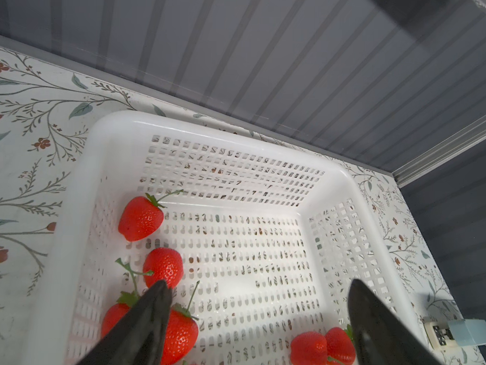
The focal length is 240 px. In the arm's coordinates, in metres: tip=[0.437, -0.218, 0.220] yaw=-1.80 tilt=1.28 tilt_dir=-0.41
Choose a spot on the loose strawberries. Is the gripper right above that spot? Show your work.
Loose strawberries: pixel (163, 267)
Spot straight below the gripper: (142, 354)
Gap right in the picture ≈ -0.008 m (as if seen from straight overhead; perspective puts the point's pixel right of the landing spot)
Gap up in the picture ≈ 0.059 m
Picture right, in the arm's axes = (cos(yaw), sin(yaw)) = (cos(-1.80), sin(-1.80)) = (-0.227, -0.974)
Picture up, in the arm's axes = (-sin(yaw), cos(yaw)) = (0.974, -0.227)
Move = gap right * picture right + gap up * picture up = -0.008 * (-0.227, -0.974) + 0.059 * (0.974, -0.227) = (0.059, -0.006) m
New position = tip + move = (0.437, -0.218) + (0.059, -0.006) = (0.496, -0.224) m
Distance to move = sqrt(0.059^2 + (-0.006)^2) = 0.059 m
Lined up (within 0.02 m)? 0.059 >= 0.02, so no
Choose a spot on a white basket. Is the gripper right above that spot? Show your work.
White basket: pixel (120, 125)
Spot straight below the gripper: (142, 354)
Gap right in the picture ≈ -0.086 m
Gap up in the picture ≈ 0.138 m
Picture right, in the arm's axes = (cos(yaw), sin(yaw)) = (cos(-1.80), sin(-1.80)) = (-0.227, -0.974)
Picture up, in the arm's axes = (-sin(yaw), cos(yaw)) = (0.974, -0.227)
Move = gap right * picture right + gap up * picture up = -0.086 * (-0.227, -0.974) + 0.138 * (0.974, -0.227) = (0.154, 0.052) m
New position = tip + move = (0.437, -0.218) + (0.154, 0.052) = (0.591, -0.166) m
Distance to move = sqrt(0.154^2 + 0.052^2) = 0.163 m
Lined up (within 0.02 m)? 0.163 >= 0.02, so no
